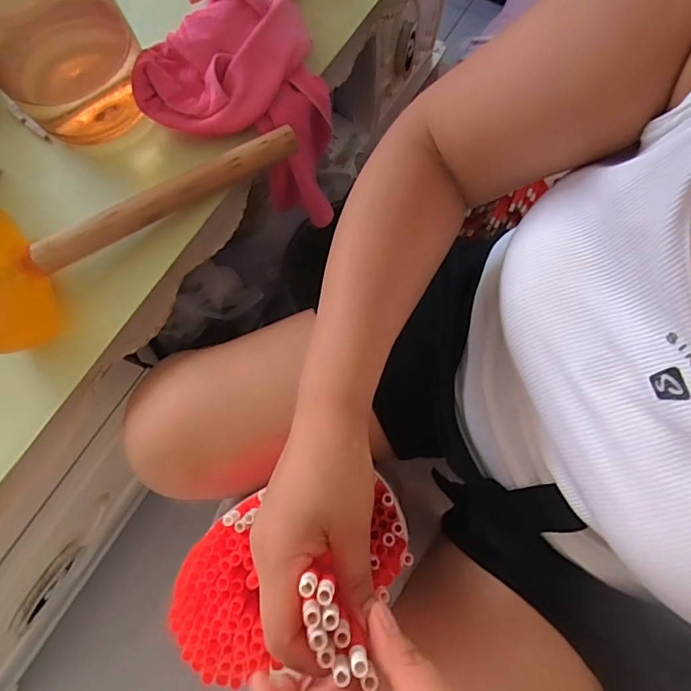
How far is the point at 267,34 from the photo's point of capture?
0.406 metres

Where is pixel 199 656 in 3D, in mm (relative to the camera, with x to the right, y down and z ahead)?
(-99, 205, 357)

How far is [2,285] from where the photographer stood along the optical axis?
376 millimetres

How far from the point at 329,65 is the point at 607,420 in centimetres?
42.9

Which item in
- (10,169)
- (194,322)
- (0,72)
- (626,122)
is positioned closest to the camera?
(626,122)

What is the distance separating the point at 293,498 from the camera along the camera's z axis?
0.889 feet

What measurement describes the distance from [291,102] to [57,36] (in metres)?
0.219

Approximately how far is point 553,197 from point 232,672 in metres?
0.377

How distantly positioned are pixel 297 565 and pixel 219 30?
0.431 m

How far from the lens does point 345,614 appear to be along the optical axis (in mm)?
281

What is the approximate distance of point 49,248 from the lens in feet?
1.294

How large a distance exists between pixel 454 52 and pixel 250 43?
0.649 meters

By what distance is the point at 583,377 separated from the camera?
0.284 meters

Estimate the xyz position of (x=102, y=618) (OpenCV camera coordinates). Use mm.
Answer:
(-398, 438, 853)

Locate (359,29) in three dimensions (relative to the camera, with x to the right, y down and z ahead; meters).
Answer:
(0.016, -0.347, 0.494)

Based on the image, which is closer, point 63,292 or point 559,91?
point 559,91

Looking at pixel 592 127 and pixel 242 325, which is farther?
pixel 242 325

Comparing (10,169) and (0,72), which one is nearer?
(0,72)

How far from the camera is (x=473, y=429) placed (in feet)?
1.388

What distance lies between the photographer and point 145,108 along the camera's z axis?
0.431m

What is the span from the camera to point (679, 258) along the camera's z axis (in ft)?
0.744

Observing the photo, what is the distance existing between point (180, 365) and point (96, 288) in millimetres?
100

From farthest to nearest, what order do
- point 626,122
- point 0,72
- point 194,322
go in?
1. point 194,322
2. point 0,72
3. point 626,122
